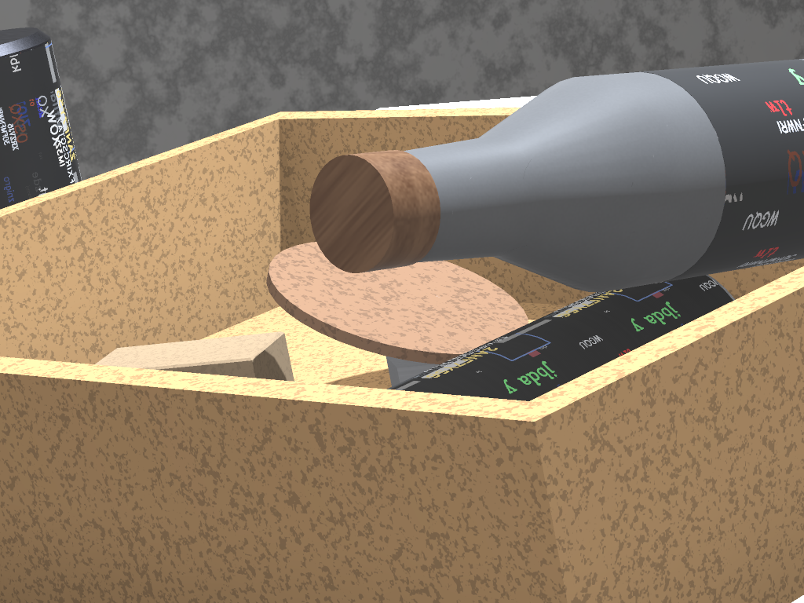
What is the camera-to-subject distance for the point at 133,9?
3695mm

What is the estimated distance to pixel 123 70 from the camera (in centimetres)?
369.6

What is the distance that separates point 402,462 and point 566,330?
5.04 inches

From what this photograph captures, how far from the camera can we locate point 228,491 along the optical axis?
683mm

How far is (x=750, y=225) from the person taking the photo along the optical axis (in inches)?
29.66

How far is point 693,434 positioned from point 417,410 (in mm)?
68

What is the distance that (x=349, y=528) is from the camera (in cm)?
65.5

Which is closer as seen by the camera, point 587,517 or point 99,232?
point 587,517

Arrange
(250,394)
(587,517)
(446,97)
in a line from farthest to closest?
(446,97) > (250,394) > (587,517)

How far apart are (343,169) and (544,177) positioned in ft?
0.195

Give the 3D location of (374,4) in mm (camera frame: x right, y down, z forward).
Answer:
(-39, -432, 3899)

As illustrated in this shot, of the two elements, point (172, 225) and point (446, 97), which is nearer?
point (172, 225)

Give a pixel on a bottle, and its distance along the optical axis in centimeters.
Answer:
(591,183), 71.1 centimeters

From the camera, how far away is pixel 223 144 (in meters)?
1.045

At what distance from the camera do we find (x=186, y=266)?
3.393 feet

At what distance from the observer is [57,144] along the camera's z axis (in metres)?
1.096

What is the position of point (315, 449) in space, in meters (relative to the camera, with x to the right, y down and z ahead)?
(-0.021, 0.036, 0.655)

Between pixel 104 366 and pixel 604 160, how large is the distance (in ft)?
0.476
